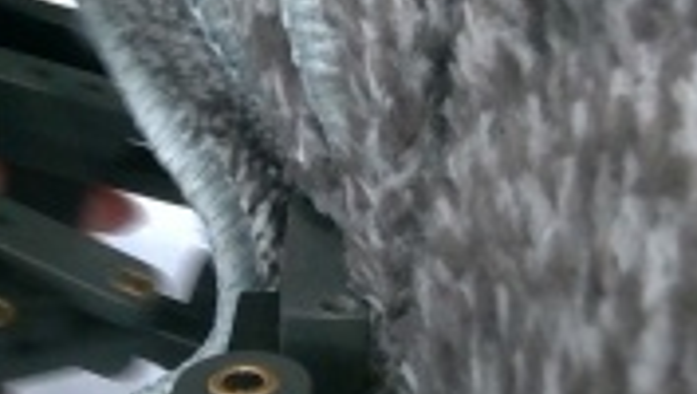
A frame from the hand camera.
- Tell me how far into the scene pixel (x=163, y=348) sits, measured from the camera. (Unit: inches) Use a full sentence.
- Seen from the camera, pixel (x=163, y=348) lies at a depth of 5.6 inches.
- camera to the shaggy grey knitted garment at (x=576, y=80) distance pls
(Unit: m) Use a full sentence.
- The range from the camera to the shaggy grey knitted garment at (x=576, y=80) is 0.067 meters.
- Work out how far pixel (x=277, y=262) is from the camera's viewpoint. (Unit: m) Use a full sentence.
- The camera is separated from pixel (x=277, y=262) by 0.110 meters.
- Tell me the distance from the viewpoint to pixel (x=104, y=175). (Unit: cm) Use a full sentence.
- In this image, the depth of pixel (x=104, y=175) is roughly 17.3 centimeters.
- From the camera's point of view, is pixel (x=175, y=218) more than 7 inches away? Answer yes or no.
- Yes
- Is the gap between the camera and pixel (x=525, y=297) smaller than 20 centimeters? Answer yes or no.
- Yes
